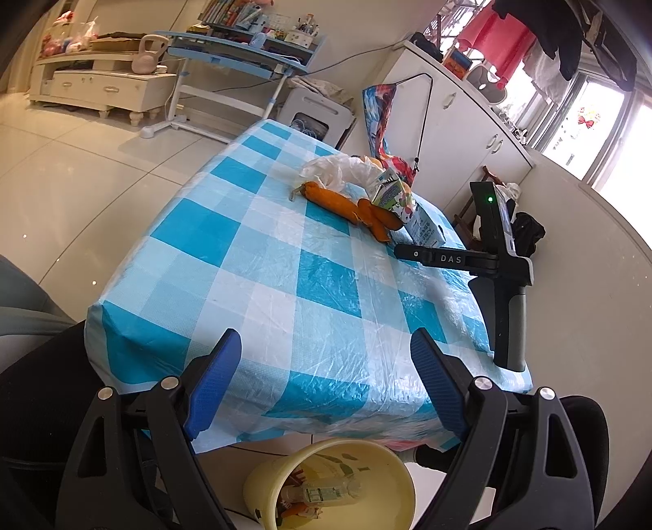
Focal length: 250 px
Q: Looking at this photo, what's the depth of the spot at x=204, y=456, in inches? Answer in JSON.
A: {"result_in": 13.5}
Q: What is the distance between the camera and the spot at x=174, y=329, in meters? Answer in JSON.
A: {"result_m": 0.109}
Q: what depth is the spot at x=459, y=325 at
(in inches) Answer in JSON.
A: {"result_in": 10.2}
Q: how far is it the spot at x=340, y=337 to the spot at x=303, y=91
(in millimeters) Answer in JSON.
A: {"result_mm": 1288}
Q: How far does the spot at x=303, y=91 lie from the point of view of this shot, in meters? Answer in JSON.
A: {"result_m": 1.052}
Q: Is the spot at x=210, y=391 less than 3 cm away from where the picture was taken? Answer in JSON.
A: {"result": false}
